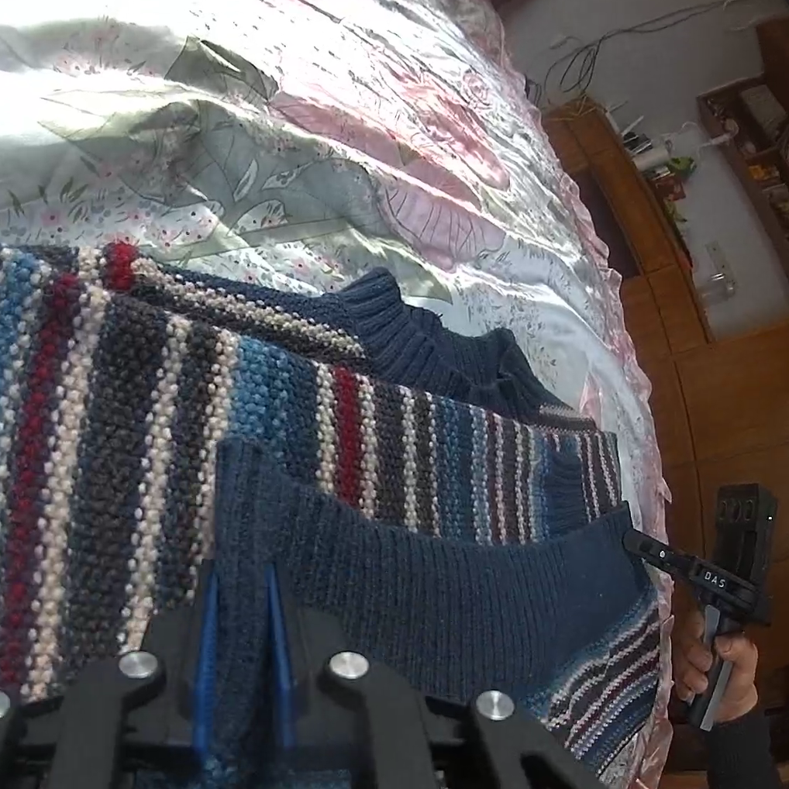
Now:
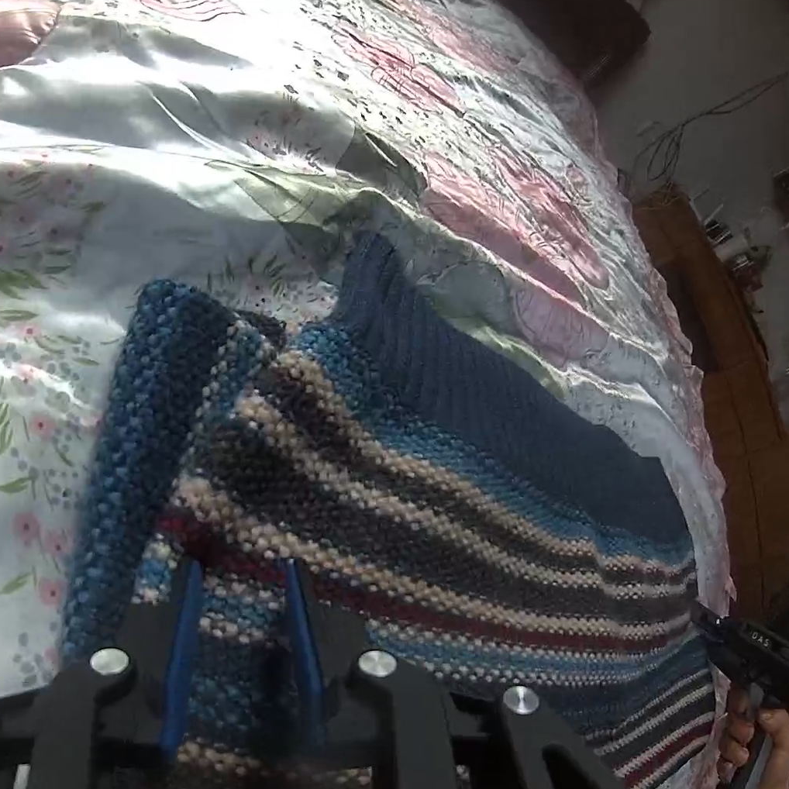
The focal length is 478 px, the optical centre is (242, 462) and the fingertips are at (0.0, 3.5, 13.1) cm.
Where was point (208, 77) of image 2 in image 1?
[12, 11]
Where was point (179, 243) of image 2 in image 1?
out of view
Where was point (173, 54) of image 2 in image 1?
out of view
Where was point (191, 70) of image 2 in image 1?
out of view
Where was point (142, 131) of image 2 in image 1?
out of view
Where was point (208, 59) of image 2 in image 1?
out of view
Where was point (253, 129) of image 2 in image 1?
[61, 54]
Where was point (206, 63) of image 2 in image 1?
out of view
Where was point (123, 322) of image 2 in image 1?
out of view
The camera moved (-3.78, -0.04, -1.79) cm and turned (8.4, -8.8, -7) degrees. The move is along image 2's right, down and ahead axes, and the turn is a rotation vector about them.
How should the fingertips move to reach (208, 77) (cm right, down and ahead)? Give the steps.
Match in image 1: (12, 11)
Lens distortion: too large to triangulate
Depth by eye ≈ 17.1 cm
Right of the camera ≈ -1.6 cm
Down from the camera ≈ -18.3 cm
Offset = (right, down, depth) - fingertips = (-1.6, -18.3, 17.1) - (0.0, 3.5, 13.1) = (-1.6, -21.8, 4.0) cm
Would closing now pinch that exact spot? no
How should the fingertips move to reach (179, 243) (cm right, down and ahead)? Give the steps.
Match in image 1: out of view, so can't triangulate
Depth by eye ≈ 14.8 cm
Right of the camera ≈ -2.1 cm
Down from the camera ≈ -7.4 cm
Offset = (right, down, depth) - fingertips = (-2.1, -7.4, 14.8) - (0.0, 3.5, 13.1) = (-2.1, -10.9, 1.7) cm
Would closing now pinch that exact spot? no
